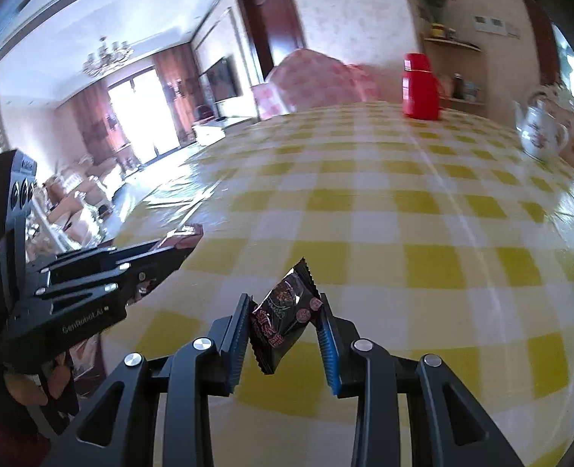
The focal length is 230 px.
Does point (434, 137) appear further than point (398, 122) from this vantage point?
No

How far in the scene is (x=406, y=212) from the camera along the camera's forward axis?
0.838ft

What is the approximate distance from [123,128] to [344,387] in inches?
218.99

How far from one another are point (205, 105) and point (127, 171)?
7.317 ft

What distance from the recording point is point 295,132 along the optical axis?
629 millimetres

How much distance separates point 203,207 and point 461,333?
37.2 cm

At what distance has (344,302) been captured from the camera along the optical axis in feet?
0.588

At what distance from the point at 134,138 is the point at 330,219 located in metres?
5.406

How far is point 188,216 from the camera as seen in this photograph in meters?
0.347

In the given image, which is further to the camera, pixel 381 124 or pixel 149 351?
pixel 381 124

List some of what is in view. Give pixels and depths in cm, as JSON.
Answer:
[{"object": "black snack packet", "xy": [283, 321], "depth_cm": 10.3}]

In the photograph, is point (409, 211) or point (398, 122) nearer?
point (409, 211)

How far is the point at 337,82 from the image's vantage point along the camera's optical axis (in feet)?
3.901

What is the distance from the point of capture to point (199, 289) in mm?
219

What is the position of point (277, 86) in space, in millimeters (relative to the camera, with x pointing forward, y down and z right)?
(1172, -860, -50)

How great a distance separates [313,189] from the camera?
336 mm

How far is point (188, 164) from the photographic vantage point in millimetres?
605

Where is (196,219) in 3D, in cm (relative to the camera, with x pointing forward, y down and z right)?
(33.5, -2.2, -13.7)
